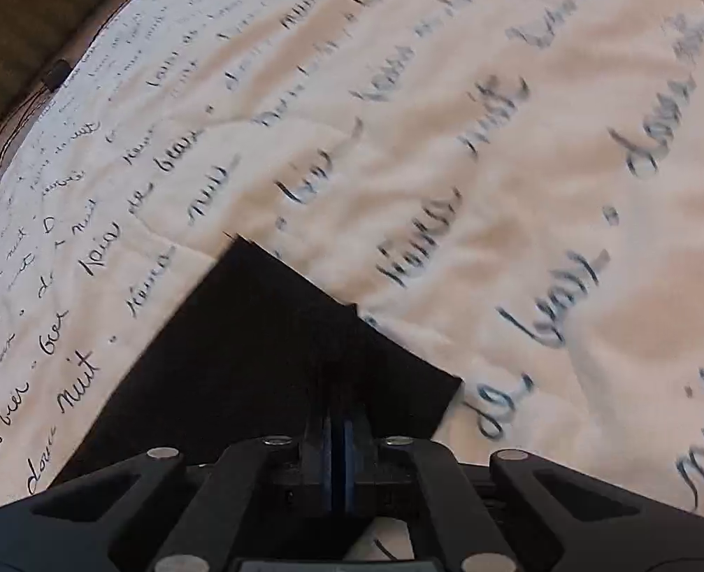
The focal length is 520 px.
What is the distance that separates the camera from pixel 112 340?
220mm

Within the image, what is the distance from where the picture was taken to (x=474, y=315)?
0.498 ft

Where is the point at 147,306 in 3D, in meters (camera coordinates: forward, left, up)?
(0.217, 0.090, -0.009)

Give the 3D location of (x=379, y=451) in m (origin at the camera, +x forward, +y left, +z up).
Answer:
(0.099, -0.005, -0.032)

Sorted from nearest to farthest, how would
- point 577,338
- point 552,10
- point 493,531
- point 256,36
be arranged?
1. point 493,531
2. point 577,338
3. point 552,10
4. point 256,36

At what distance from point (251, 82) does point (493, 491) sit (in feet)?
0.820

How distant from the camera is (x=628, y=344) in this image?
4.67 inches

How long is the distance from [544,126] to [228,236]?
5.13 inches

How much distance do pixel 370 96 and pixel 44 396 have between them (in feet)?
0.720

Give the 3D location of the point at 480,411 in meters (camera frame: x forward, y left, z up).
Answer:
(0.139, -0.036, -0.035)

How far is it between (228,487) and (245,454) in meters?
0.013

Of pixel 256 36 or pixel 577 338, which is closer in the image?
pixel 577 338

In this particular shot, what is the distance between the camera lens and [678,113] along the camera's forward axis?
13.4 cm

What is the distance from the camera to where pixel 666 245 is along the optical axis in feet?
0.398

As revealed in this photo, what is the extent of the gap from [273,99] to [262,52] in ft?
0.183

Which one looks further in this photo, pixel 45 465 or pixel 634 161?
pixel 45 465

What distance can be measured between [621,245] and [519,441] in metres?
0.061

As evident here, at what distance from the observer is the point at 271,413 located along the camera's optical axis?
14.6 centimetres

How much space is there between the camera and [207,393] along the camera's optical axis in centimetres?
17.1

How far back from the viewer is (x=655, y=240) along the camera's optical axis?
0.124 m

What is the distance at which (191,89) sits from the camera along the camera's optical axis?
30.5 centimetres

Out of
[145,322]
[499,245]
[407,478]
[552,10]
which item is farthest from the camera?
[145,322]

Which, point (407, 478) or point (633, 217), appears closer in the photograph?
point (407, 478)
